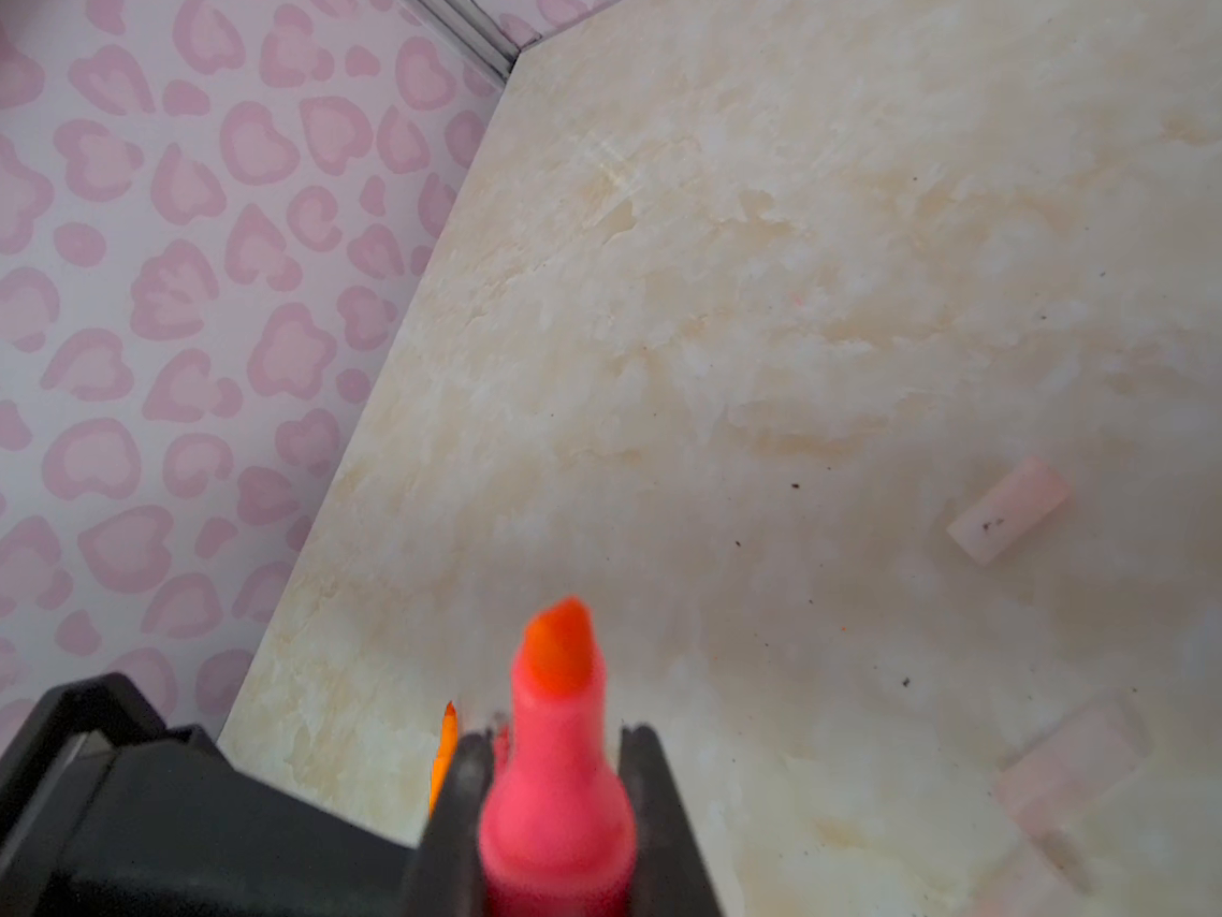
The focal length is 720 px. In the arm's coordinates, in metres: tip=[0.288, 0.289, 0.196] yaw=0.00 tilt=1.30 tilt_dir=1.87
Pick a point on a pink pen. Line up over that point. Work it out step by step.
Pink pen: at (556, 818)
Spot straight below the gripper: (1047, 890)
Gap right in the image ~ 0.023 m (as if seen from straight overhead; perspective puts the point's pixel left of the landing spot)
Gap up in the image ~ -0.009 m (as if seen from straight overhead; perspective puts the point's pixel above the landing spot)
Image right, in the arm's axes = (cos(yaw), sin(yaw)) = (cos(0.00), sin(0.00)) = (1.000, 0.000)
Image up, in the arm's axes = (-sin(yaw), cos(yaw)) = (0.000, 1.000)
Move = gap right * image right + gap up * image up = 0.023 * (1.000, 0.000) + (-0.009) * (0.000, 1.000) = (0.023, -0.009) m
Goal = tip + move = (0.288, 0.289) + (0.023, -0.009) = (0.311, 0.280) m
Length of the move = sqrt(0.023**2 + (-0.009)**2) = 0.025 m
Already lined up (within 0.02 m)? 0.025 >= 0.02, so no
